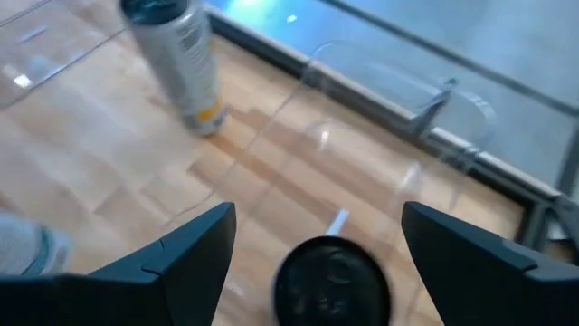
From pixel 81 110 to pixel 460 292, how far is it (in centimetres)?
43.1

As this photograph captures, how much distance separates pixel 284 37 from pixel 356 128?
0.176 meters

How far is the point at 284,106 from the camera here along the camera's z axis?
374mm

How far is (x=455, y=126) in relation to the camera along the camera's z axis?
351mm

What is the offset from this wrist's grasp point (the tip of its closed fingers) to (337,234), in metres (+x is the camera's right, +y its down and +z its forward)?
(0.032, 0.054, 0.192)

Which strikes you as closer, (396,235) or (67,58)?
(396,235)

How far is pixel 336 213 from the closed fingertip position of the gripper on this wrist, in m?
0.208

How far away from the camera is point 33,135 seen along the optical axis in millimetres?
341

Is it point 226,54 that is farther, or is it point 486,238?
point 226,54

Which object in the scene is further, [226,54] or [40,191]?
[226,54]

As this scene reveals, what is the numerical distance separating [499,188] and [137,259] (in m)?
0.367

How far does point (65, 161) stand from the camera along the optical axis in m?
0.328

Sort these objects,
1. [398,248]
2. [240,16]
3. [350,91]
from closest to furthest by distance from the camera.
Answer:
[398,248] < [350,91] < [240,16]

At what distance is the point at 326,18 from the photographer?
0.456 meters

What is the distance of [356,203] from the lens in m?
0.317

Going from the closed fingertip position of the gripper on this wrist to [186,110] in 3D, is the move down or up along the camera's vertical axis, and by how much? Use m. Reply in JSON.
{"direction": "up", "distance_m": 0.072}

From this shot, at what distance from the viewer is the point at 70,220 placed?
0.977 feet

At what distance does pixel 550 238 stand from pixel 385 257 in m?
0.166

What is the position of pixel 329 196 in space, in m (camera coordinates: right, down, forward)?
(0.036, 0.036, 0.320)

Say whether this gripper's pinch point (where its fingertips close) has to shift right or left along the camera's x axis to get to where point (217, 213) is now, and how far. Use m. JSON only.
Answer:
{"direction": "left", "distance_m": 0.035}

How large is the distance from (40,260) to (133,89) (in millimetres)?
225

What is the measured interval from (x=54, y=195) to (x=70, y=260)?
7.8 centimetres

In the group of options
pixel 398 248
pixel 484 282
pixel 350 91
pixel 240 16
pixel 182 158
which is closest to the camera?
pixel 484 282

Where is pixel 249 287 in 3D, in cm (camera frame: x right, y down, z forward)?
(-4.4, 11.7, 27.5)

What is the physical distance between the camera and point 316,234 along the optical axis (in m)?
0.300

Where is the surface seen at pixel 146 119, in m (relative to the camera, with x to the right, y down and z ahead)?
(-0.185, -0.054, 0.358)

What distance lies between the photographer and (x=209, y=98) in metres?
0.296
